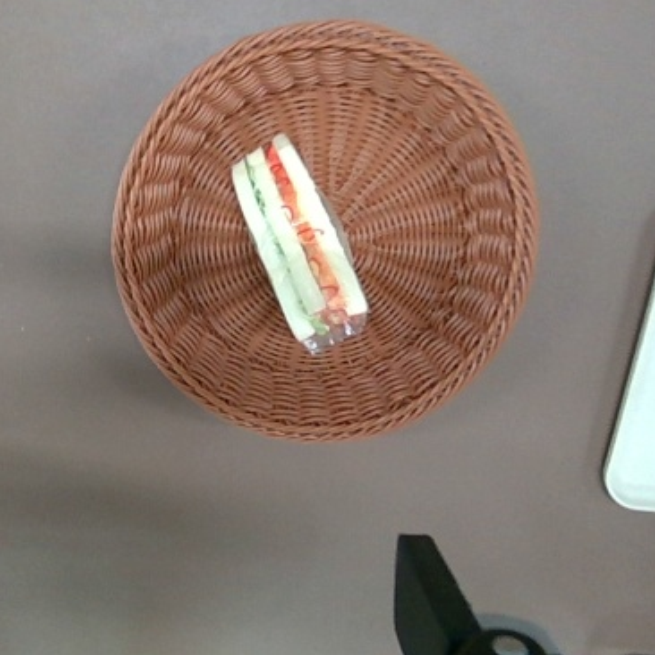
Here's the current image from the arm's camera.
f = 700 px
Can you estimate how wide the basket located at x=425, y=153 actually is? 288 mm
